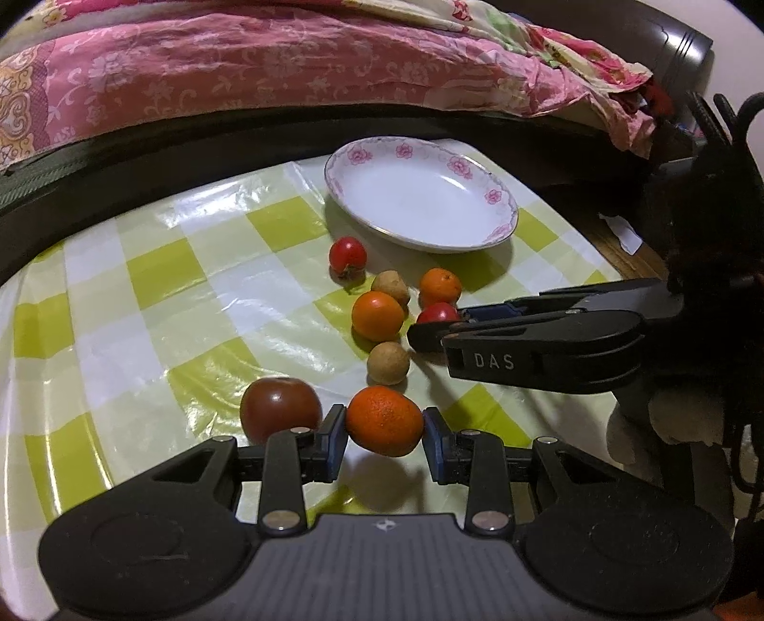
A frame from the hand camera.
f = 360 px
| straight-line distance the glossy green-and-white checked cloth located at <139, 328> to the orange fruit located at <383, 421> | 181 millimetres |
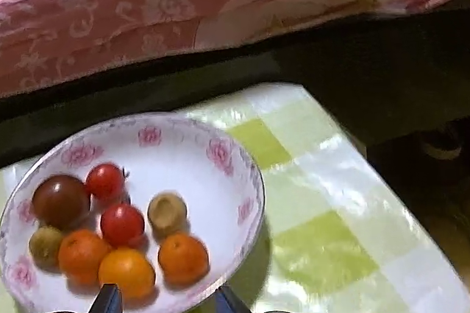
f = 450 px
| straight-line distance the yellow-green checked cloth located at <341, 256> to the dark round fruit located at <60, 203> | 191 millimetres |
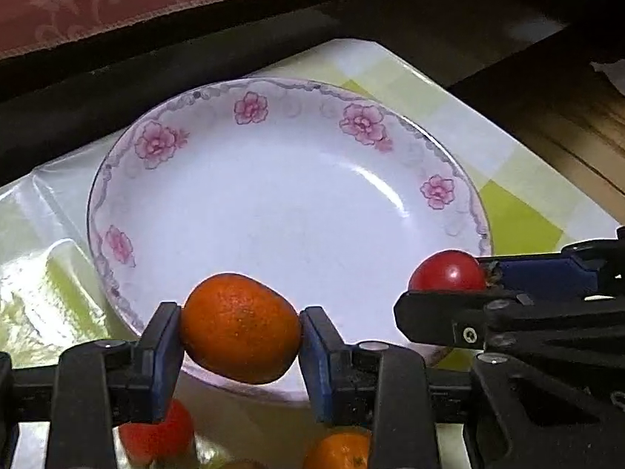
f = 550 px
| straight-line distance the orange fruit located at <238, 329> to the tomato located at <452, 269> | 92 millimetres |
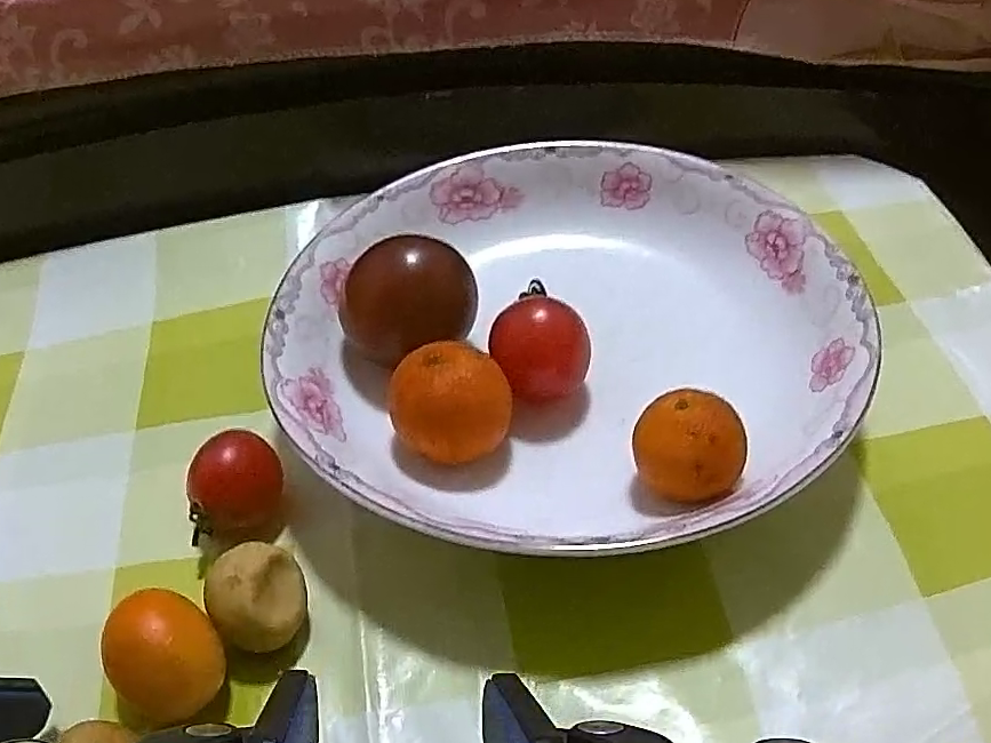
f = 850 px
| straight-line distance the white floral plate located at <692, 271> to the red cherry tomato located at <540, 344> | 83 millimetres |
